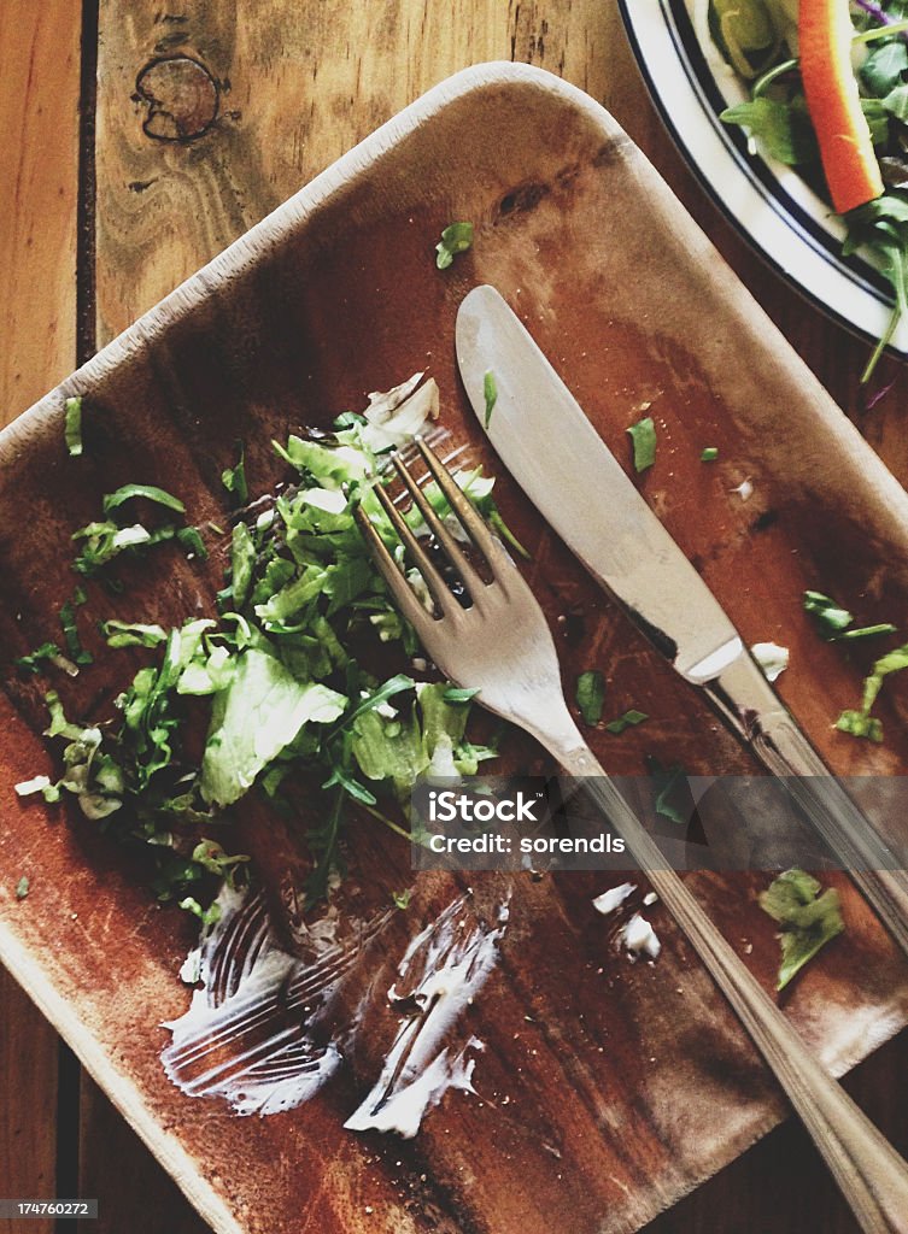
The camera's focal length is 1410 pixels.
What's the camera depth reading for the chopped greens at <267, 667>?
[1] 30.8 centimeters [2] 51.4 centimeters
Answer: [1]
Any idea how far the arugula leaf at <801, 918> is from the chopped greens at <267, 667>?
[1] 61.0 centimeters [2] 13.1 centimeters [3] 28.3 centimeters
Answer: [2]
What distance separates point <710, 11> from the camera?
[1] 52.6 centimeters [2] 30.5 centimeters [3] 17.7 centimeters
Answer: [2]
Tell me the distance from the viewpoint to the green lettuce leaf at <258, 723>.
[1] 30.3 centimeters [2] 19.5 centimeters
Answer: [1]
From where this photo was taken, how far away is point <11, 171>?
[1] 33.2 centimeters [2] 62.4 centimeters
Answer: [1]
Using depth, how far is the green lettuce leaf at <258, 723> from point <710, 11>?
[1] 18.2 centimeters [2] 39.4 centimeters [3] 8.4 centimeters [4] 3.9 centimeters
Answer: [1]
